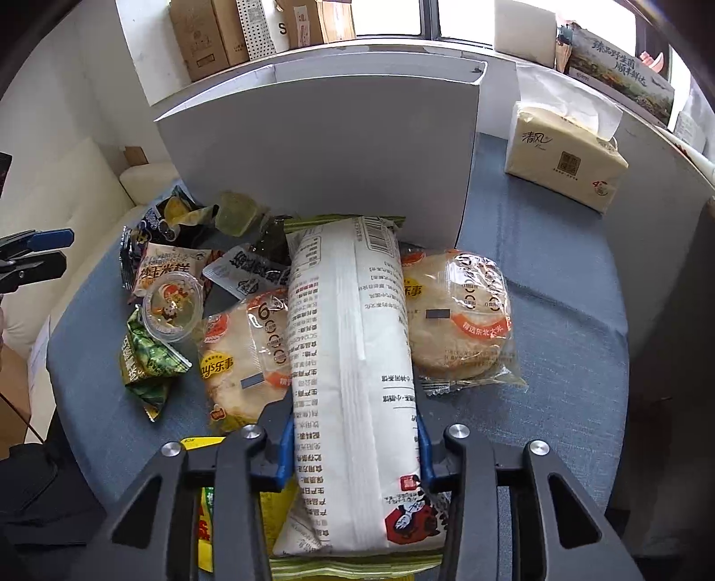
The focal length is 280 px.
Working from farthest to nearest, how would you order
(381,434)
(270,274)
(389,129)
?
1. (270,274)
2. (389,129)
3. (381,434)

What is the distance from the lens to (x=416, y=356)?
0.13 meters

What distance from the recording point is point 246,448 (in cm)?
6.8

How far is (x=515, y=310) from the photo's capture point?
155mm

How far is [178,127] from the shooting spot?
169 millimetres

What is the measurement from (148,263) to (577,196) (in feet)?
1.39

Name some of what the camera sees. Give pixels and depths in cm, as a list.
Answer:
- tissue pack (565, 161): 18.5 cm
- green pea packet (148, 362): 13.2 cm
- box (322, 166): 16.4 cm
- long white snack bag (353, 358): 9.1 cm

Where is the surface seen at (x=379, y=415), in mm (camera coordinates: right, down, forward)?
(8, 33, 80)

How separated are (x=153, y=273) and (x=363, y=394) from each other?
0.20 m

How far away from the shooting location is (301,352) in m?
0.10

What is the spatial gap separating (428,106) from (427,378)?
5.40 inches

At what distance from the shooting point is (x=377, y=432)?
77 mm

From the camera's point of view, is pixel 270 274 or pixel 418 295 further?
pixel 270 274

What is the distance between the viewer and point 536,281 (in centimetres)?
16.4

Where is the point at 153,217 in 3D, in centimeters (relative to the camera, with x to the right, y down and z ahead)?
(-18.4, -8.5, 19.5)

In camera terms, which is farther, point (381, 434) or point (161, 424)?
point (161, 424)

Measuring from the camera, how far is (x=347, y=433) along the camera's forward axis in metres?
0.08

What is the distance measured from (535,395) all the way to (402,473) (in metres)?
0.10
